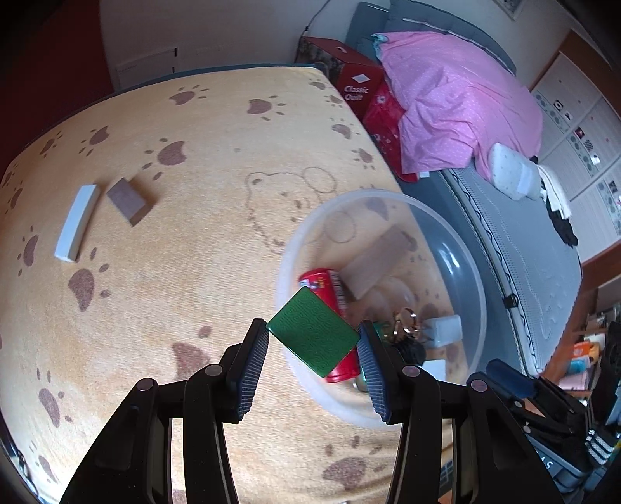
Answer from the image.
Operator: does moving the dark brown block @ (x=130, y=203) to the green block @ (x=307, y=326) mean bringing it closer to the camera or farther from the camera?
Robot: closer
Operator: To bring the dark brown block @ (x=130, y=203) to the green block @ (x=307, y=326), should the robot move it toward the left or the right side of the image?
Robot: right
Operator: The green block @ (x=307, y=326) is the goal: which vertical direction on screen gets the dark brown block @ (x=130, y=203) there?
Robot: down
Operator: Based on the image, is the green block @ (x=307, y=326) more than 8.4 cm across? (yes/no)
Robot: no
